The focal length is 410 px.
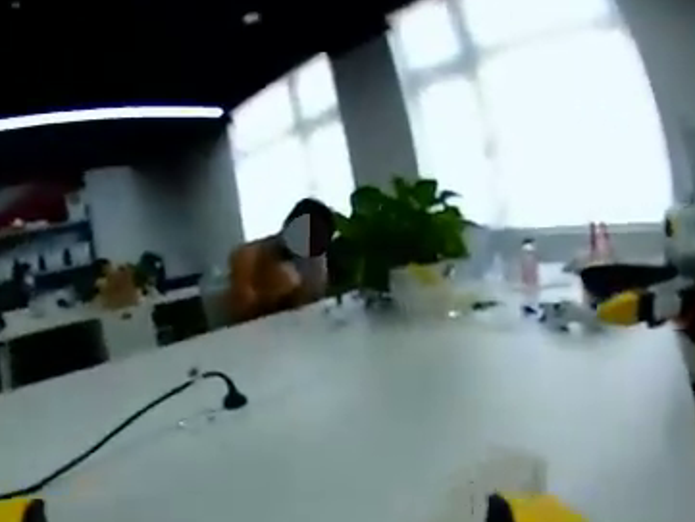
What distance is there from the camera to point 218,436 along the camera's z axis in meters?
0.453

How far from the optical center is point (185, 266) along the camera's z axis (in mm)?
4926

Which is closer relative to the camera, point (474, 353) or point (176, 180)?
point (474, 353)

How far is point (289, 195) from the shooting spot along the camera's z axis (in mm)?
3798

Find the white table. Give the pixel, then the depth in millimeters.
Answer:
[278,445], 418 millimeters

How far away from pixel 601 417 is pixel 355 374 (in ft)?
1.312

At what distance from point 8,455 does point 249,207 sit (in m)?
3.947

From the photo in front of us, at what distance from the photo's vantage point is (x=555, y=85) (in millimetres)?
2127

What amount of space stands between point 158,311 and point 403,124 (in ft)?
8.542

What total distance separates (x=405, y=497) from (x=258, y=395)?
352 mm

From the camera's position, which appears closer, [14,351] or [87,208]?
[14,351]

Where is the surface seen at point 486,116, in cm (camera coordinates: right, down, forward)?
(94.7, -97.3, 247.4)

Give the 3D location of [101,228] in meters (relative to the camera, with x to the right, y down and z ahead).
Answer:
(-2.909, -0.489, 4.201)

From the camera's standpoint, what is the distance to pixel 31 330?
212.2 centimetres

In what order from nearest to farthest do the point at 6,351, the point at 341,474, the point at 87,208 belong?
the point at 341,474
the point at 6,351
the point at 87,208

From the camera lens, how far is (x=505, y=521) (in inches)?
3.29

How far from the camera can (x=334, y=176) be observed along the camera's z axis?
135.56 inches

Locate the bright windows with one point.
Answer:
[538, 79]

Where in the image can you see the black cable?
(95, 445)

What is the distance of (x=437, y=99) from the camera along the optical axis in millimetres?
2673
